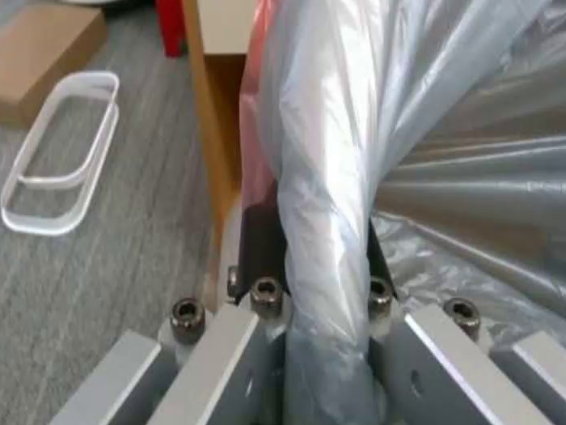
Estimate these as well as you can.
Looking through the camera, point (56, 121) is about 752 mm away.
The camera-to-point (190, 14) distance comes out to 334 mm.
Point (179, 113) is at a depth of 762 mm.
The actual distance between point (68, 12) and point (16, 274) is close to 537 mm.
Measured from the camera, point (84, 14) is 874 mm away.
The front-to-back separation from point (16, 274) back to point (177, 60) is 292 mm.
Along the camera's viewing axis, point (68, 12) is 884 mm out.
